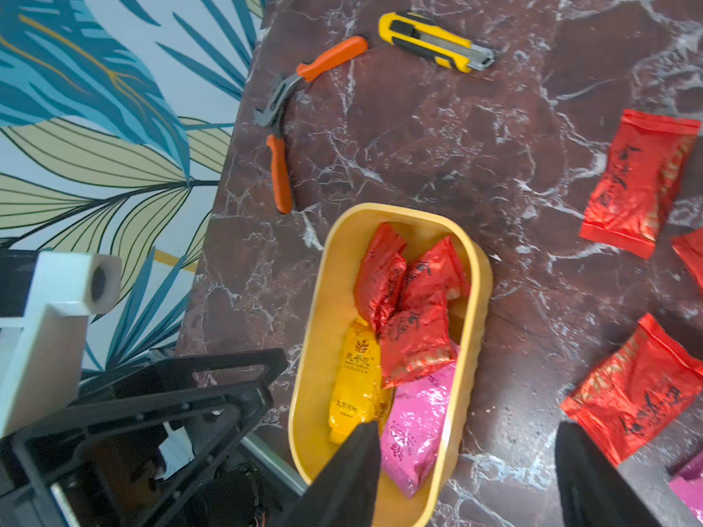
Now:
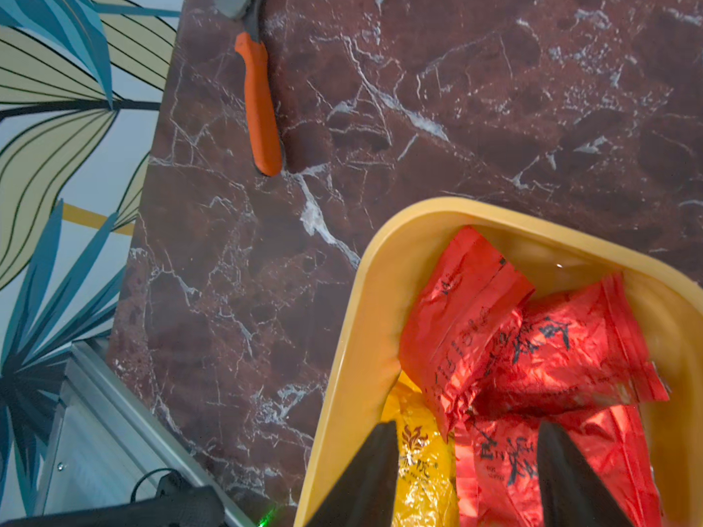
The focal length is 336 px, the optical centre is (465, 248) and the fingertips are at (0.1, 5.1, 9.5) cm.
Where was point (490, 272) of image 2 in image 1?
[391, 241]
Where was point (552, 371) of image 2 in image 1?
[422, 287]
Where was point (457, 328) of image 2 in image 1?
[374, 271]
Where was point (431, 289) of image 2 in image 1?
[366, 257]
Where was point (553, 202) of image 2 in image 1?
[434, 207]
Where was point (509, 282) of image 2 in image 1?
[399, 244]
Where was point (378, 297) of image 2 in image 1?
[337, 266]
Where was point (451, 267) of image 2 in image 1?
[375, 243]
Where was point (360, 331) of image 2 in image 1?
[325, 286]
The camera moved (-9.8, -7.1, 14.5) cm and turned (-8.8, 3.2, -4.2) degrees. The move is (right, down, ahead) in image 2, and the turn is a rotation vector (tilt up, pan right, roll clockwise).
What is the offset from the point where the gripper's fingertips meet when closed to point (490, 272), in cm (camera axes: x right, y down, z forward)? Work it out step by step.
In image 1: (391, 241)
Lens distortion: small
Without the rotation = (391, 241) rotated by (8.8, -3.2, 4.2) degrees = (372, 182)
Shift in x = 372 - 490 = -118 px
Pixels from centre = 372 - 465 = -93 px
Depth = (focal length * move right - pixels from centre * move ahead) / shift = (336 * (-9.8) - (-93) * 14.5) / (-118) = (-3292.8 - (-1348.5)) / (-118) = -1944.3 / (-118) = 16.5 cm
Right of the camera = (x - centre x) * depth / focal length = (490 - 465) * 16.5 / 336 = 1.2 cm
Down from the camera = (y - centre y) * depth / focal length = (272 - 248) * 16.5 / 336 = 1.2 cm
From the fingertips = (right, down, depth) - fingertips = (1.2, 1.2, 16.5) - (0.1, 5.1, 9.5) = (1.1, -3.9, 7.0) cm
Is that point where the fingertips would close? no
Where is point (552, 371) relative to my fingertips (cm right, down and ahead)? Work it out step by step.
In image 1: (422, 287)
Lens distortion: small
Without the rotation = (422, 287) rotated by (8.8, -3.2, 4.2) degrees = (402, 231)
Shift in x = 402 - 552 = -150 px
Pixels from centre = 402 - 465 = -63 px
Depth = (focal length * move right - pixels from centre * move ahead) / shift = (336 * (-9.8) - (-63) * 14.5) / (-150) = (-3292.8 - (-913.5)) / (-150) = -2379.3 / (-150) = 15.9 cm
Right of the camera ~ 4.1 cm
Down from the camera ~ 5.5 cm
From the fingertips = (right, down, depth) - fingertips = (4.1, 5.5, 15.9) - (0.1, 5.1, 9.5) = (4.0, 0.4, 6.4) cm
Is that point where the fingertips would close? no
